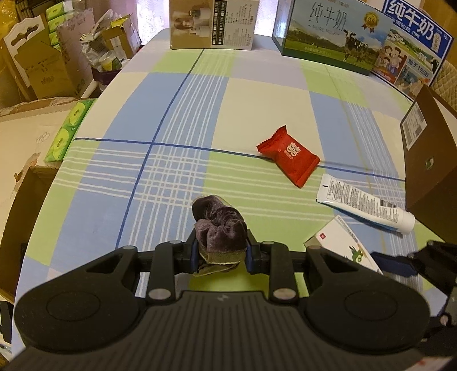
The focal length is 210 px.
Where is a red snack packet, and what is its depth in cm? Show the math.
Pixel: (288, 155)
Opposite edges: (270, 137), (310, 175)
Apparent span = √((310 - 270)² + (175 - 137)²) = 55 px
Actual span ≈ 6.4 cm
Distance = focal length · actual span / apparent span = 210 · 6.4 / 55 = 24.4 cm
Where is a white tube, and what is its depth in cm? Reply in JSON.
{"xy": [366, 203], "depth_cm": 21.2}
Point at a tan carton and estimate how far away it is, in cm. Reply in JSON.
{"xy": [212, 24], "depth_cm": 35.2}
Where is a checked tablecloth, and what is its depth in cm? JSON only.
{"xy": [176, 119], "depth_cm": 27.2}
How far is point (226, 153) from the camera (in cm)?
24.7
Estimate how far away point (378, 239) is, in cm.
19.6
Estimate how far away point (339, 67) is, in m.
0.43
